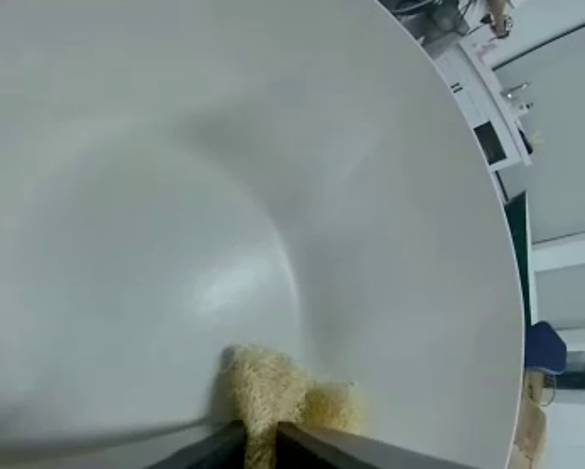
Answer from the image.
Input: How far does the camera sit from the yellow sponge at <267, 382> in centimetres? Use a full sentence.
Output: From the lens, the yellow sponge at <267, 382> is about 9.8cm away.
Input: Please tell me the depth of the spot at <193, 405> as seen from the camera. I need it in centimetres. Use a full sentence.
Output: By my estimate, the spot at <193, 405> is 9.2cm from the camera.
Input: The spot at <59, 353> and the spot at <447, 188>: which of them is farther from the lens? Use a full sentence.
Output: Of the spot at <59, 353> and the spot at <447, 188>, the one sitting further away is the spot at <447, 188>.
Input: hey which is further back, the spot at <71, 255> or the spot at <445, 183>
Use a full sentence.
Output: Checking the spot at <71, 255> against the spot at <445, 183>, the farther from the camera turns out to be the spot at <445, 183>.
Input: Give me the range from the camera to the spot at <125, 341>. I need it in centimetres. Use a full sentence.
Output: By my estimate, the spot at <125, 341> is 7.6cm from the camera.
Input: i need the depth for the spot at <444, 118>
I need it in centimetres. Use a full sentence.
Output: The distance between the lens and the spot at <444, 118> is 11.8cm.
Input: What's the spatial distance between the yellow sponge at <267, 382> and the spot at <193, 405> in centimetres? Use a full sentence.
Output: A straight line from the yellow sponge at <267, 382> to the spot at <193, 405> would be 3.7cm long.
